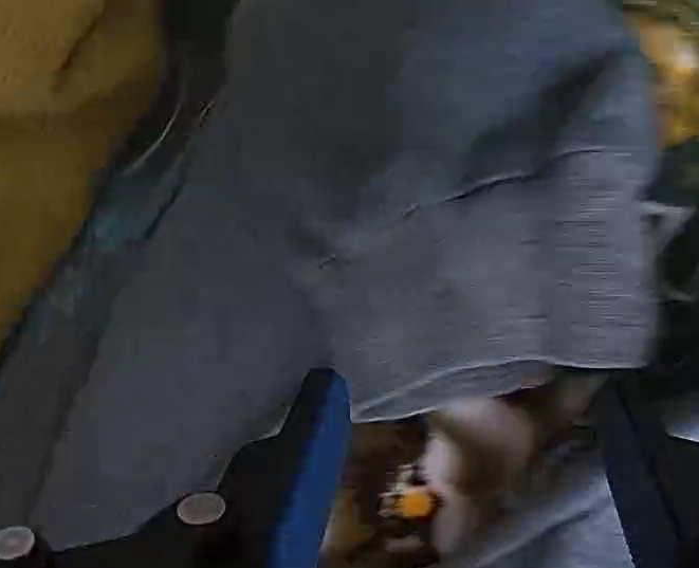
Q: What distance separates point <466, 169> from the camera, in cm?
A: 18.0 centimeters
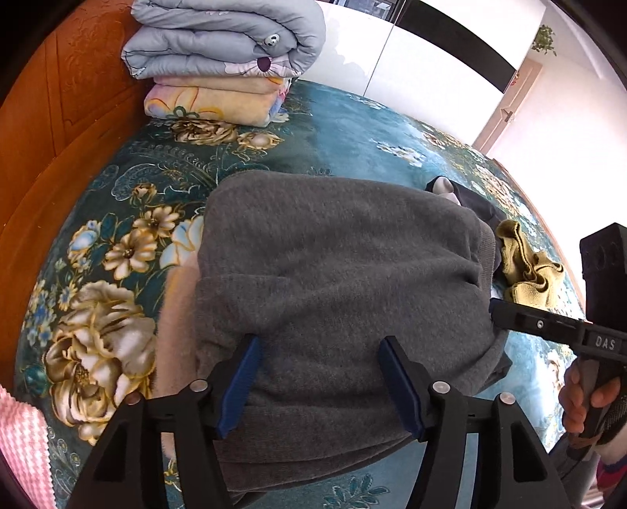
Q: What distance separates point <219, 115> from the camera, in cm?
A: 48.8 centimeters
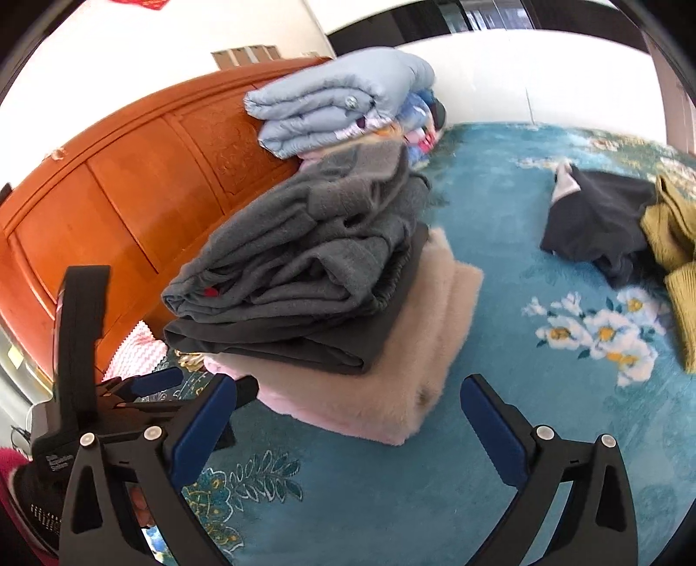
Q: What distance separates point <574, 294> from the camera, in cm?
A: 23.7 centimeters
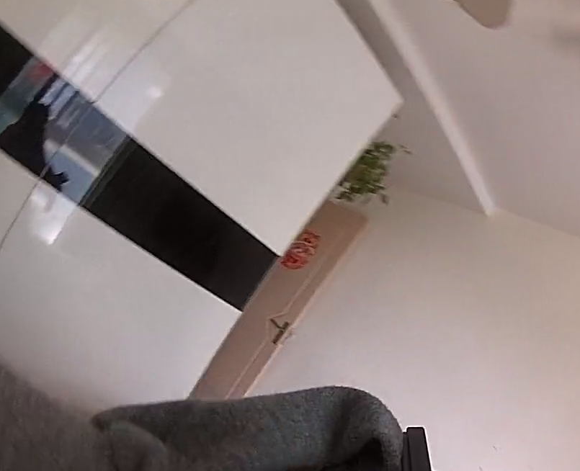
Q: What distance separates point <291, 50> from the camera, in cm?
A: 162.3 centimeters
